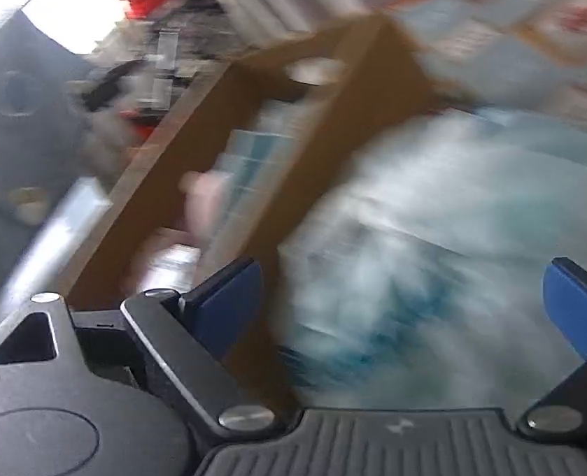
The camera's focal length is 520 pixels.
- From the camera's viewpoint, is the point at (303, 233) closer in than the point at (26, 168)? True or false?
- True
- Relative to the point at (380, 154), how far back does the point at (307, 94) sit?
- 246 mm
- Less than 1000 mm between the lens and the point at (3, 259)? True or false?
- False
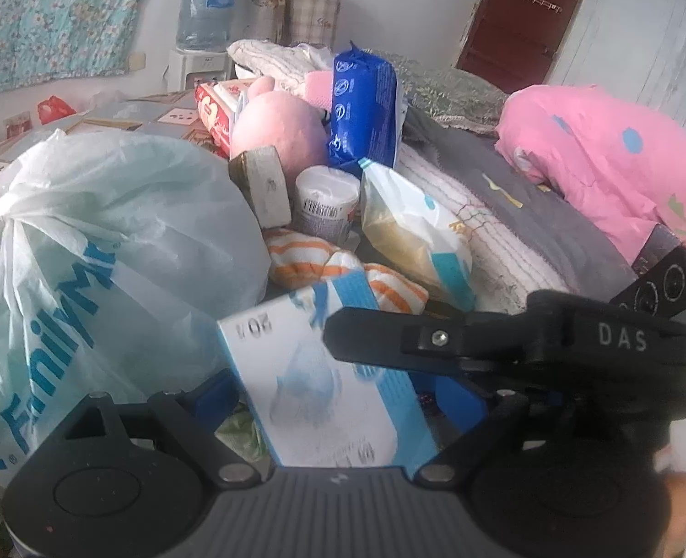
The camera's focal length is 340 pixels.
- From the camera's viewpoint, is the point at (226, 59) closer in than the point at (177, 276)? True or false?
- False
- Relative to the point at (234, 464), how far back does the point at (547, 150) sit?
- 400 mm
- Less than 66 mm between the lens and the point at (160, 544)? True or false?
- True
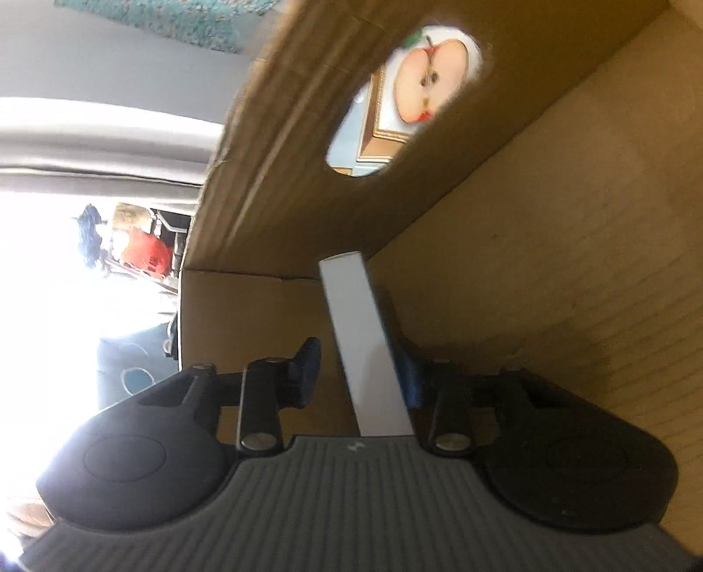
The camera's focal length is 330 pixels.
- From the camera's viewpoint, is the point at (512, 401) closer in than the point at (527, 498)? True or false?
- False
- Less than 3000 mm between the lens and the point at (166, 179)? True or false?
- True
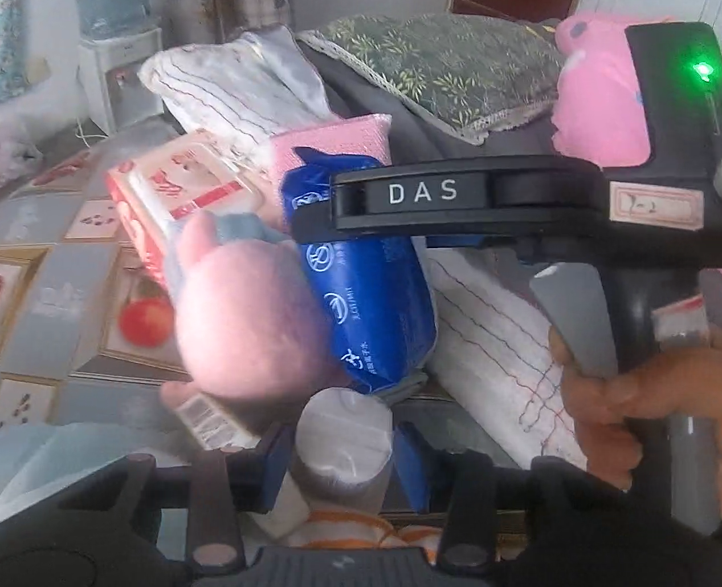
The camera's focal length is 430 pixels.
- From the camera's viewpoint, is the point at (221, 331) closer in than the point at (549, 361)? True or false?
- True
- Less than 1000 mm between the lens and the point at (404, 47)? True or false?
- True
